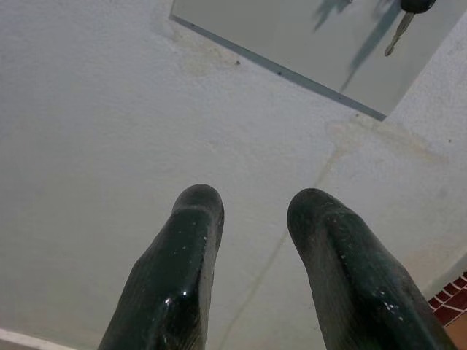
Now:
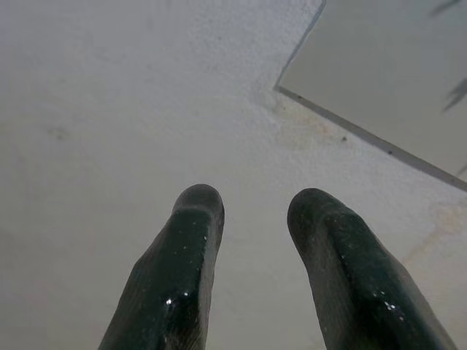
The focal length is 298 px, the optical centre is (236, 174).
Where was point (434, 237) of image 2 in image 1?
[336, 156]
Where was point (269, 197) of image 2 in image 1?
[184, 124]
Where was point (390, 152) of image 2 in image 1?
[279, 73]
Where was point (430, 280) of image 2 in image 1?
[343, 201]
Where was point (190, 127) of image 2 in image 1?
[105, 59]
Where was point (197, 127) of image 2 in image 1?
[111, 59]
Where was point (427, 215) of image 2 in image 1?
[325, 134]
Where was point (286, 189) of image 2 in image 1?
[197, 115]
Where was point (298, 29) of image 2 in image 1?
out of view
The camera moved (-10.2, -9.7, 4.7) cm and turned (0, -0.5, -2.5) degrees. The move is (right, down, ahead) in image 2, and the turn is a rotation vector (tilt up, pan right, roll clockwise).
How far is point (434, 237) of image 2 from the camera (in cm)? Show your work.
Match in image 1: (336, 156)
Lens distortion: small
With the camera's turn undone = (336, 156) rotated by (0, 0.5, 2.5) degrees = (340, 160)
Parallax in x = 340 - 434 = -94 px
Pixels from centre = 340 - 236 = 104 px
Depth = (focal length * move right - pixels from centre * move ahead) / parallax = (298 * (-10.2) - 104 * 4.7) / (-94) = (-3039.6 - 488.8) / (-94) = -3528.4 / (-94) = 37.5 cm
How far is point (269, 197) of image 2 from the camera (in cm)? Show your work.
Match in image 1: (184, 124)
Lens distortion: small
With the camera's turn undone = (184, 124) rotated by (0, 0.5, 2.5) degrees = (189, 122)
Parallax in x = 189 - 269 = -80 px
Pixels from centre = 189 - 236 = -47 px
Depth = (focal length * move right - pixels from centre * move ahead) / parallax = (298 * (-10.2) - (-47) * 4.7) / (-80) = (-3039.6 - (-220.9)) / (-80) = -2818.7 / (-80) = 35.2 cm
